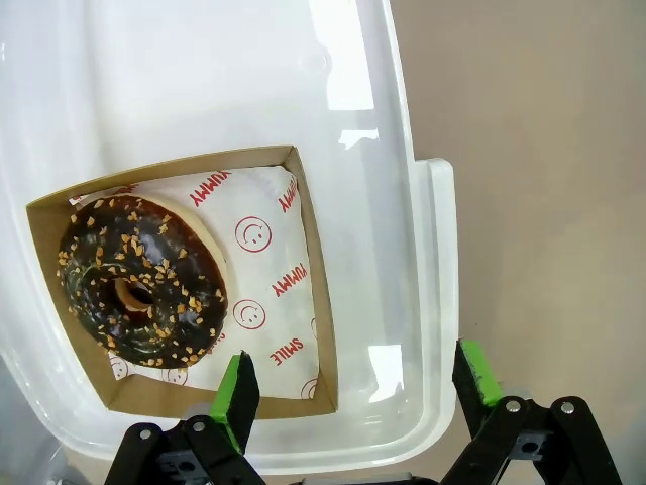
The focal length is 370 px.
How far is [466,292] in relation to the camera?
0.629 ft

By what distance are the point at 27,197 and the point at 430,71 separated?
23.7 cm

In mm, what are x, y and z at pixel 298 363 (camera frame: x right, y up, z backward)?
(-13, -63, -191)

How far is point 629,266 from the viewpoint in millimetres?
188

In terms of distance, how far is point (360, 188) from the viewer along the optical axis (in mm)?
164

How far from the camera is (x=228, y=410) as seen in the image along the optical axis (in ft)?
0.340

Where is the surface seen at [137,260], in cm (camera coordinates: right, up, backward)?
(-7.7, -0.6, -14.0)

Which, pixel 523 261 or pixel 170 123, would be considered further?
pixel 523 261

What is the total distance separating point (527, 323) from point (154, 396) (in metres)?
0.230

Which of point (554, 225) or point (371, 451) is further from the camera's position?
point (371, 451)

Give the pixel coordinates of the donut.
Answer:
[142, 293]

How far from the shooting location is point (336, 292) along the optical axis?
0.180 m

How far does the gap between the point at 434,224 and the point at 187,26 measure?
5.71 inches

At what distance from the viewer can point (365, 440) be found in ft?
0.670

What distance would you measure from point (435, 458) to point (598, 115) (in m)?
0.260

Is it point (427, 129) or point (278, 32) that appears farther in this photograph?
point (427, 129)

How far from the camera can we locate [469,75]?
0.154 metres

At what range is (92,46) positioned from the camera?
142 mm
